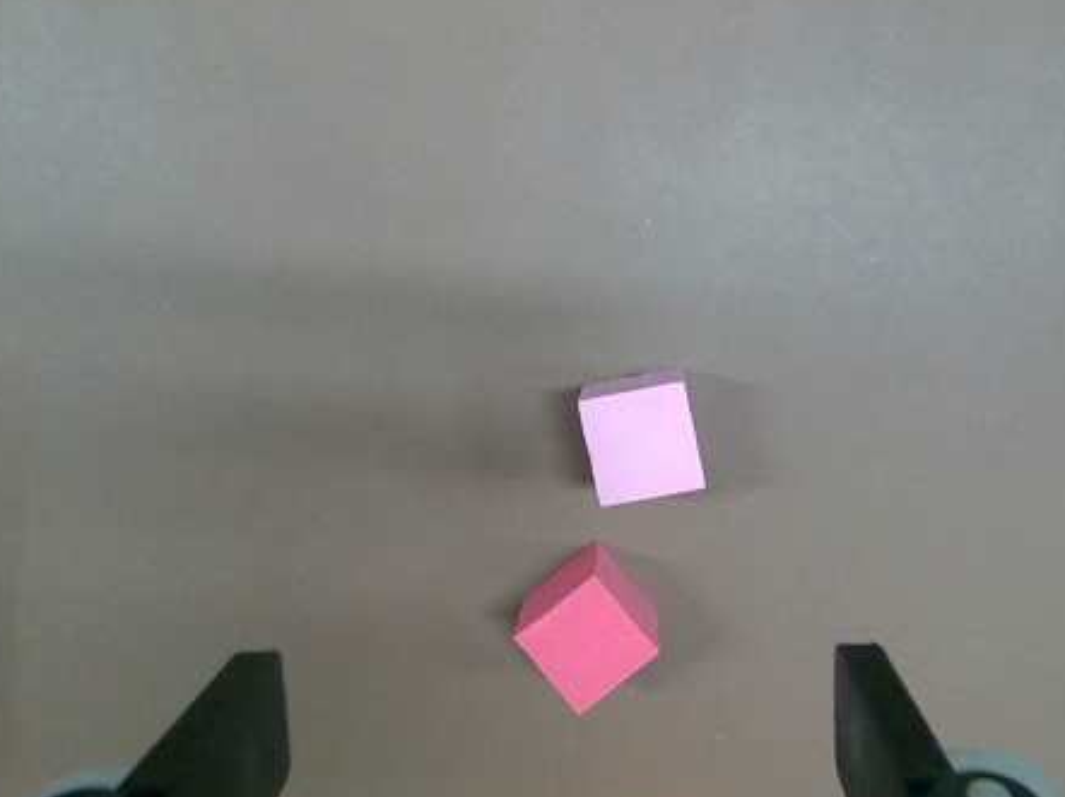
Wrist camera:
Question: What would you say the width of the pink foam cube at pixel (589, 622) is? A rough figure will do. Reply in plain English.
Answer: 71 millimetres or so.

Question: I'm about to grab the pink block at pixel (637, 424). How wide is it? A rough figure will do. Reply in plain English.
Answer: Best guess: 58 millimetres.

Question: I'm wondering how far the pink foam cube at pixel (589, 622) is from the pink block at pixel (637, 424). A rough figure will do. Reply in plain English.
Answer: ~115 millimetres

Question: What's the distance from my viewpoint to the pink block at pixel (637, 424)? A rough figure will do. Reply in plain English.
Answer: It's roughly 510 millimetres from the lens.

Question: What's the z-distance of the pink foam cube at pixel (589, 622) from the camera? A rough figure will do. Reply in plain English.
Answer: 518 millimetres, roughly.

